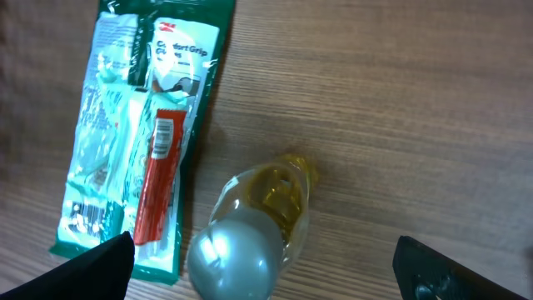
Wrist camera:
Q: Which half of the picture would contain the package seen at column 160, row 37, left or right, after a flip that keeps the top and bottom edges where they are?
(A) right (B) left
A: A
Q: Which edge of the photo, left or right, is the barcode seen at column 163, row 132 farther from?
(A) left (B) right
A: B
